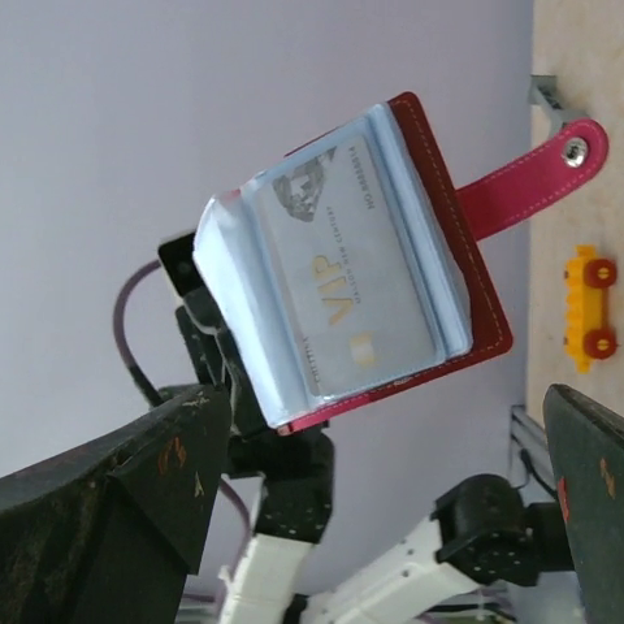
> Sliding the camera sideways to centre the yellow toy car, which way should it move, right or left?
right
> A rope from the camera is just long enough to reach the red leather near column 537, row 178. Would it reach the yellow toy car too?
no
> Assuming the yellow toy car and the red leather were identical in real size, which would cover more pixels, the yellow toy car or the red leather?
the red leather
